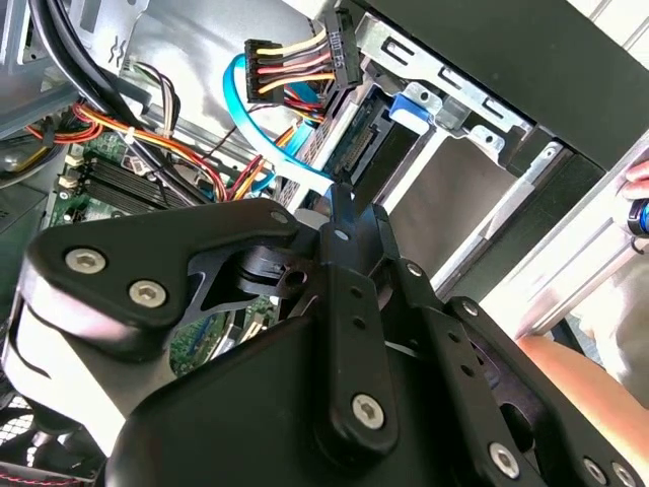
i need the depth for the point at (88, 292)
Approx. 6.4 centimetres
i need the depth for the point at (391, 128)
Approx. 17.5 centimetres
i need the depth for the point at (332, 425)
Approx. 6.0 centimetres
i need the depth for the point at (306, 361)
Approx. 7.7 centimetres
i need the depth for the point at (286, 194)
Approx. 21.8 centimetres
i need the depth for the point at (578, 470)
Approx. 7.6 centimetres
